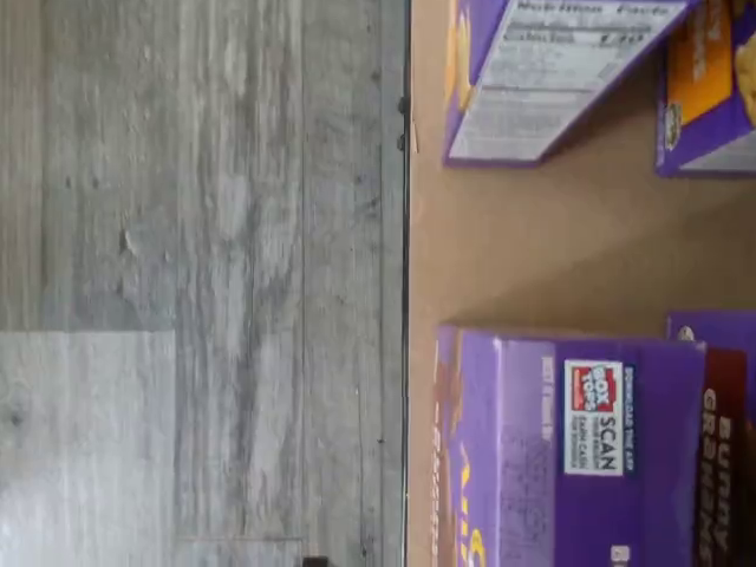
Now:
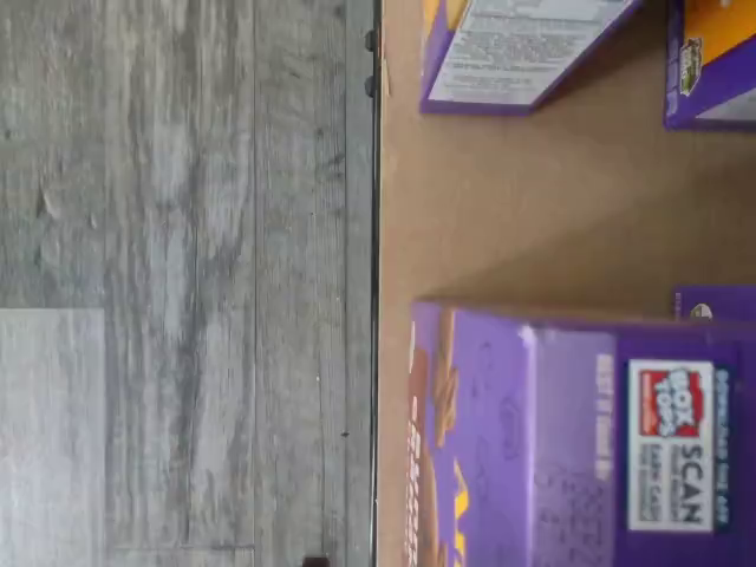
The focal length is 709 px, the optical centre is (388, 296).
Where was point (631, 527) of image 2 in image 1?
[566, 471]
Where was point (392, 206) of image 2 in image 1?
[420, 243]
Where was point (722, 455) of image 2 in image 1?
[629, 424]
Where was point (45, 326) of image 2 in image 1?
[125, 346]
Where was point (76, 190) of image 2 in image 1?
[153, 231]
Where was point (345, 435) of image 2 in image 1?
[381, 441]
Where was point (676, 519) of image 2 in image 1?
[597, 466]
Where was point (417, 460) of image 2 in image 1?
[438, 453]
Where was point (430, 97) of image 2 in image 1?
[450, 154]
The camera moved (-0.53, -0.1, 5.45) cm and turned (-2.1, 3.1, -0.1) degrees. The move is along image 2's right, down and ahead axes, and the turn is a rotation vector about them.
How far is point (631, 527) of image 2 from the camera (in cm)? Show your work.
Match in image 1: (566, 471)
Lens distortion: small
With the camera's turn undone = (566, 471) rotated by (2.1, -3.1, 0.1) degrees = (524, 442)
Disparity in x = 524 - 631 = -107 px
Pixels from centre = 524 - 388 = 136 px
Depth = (focal length * move right - pixels from centre * move ahead) / disparity = (709 * (-0.53) - 136 * 5.45) / (-107) = (-375.77 - 741.2) / (-107) = -1116.97 / (-107) = 10.4 cm
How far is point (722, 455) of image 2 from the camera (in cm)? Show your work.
Match in image 1: (629, 424)
Lens distortion: small
With the camera's turn undone = (629, 424) rotated by (2.1, -3.1, 0.1) degrees = (585, 396)
Disparity in x = 585 - 722 = -137 px
Pixels from centre = 585 - 388 = 197 px
Depth = (focal length * move right - pixels from centre * move ahead) / disparity = (709 * (-0.53) - 197 * 5.45) / (-137) = (-375.77 - 1073.65) / (-137) = -1449.42 / (-137) = 10.6 cm
